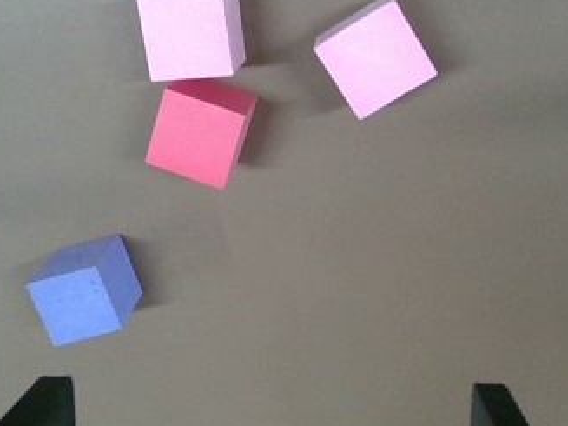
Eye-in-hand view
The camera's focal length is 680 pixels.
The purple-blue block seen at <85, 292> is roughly 80mm across.
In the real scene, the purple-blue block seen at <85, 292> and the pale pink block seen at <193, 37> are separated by 222mm, point to point.
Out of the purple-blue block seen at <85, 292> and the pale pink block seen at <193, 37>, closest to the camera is the pale pink block.
